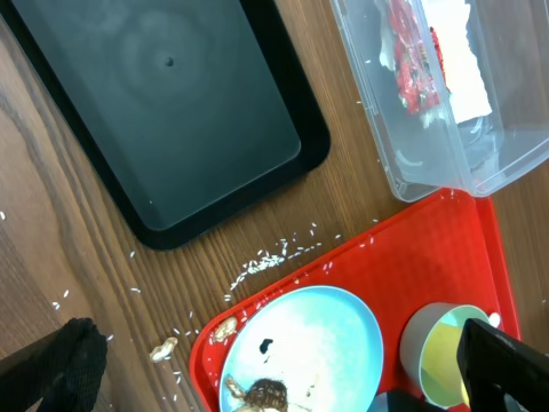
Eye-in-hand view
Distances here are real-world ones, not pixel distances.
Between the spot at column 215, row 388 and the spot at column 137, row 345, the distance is 3.4 in.
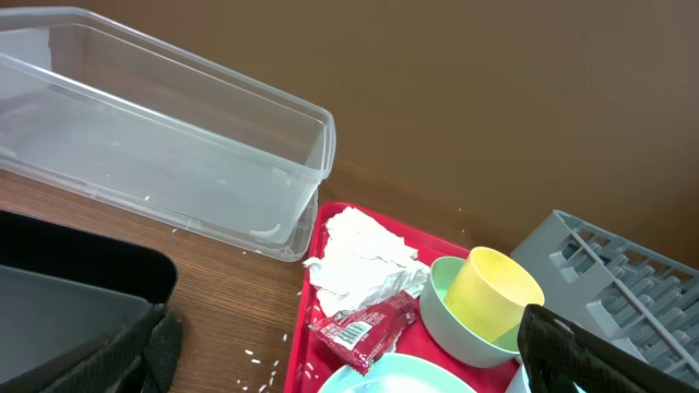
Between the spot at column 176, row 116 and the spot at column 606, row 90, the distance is 25.9 in.
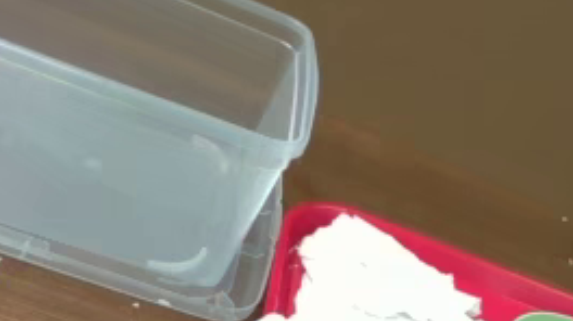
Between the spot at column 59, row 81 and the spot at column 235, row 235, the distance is 4.2 in.
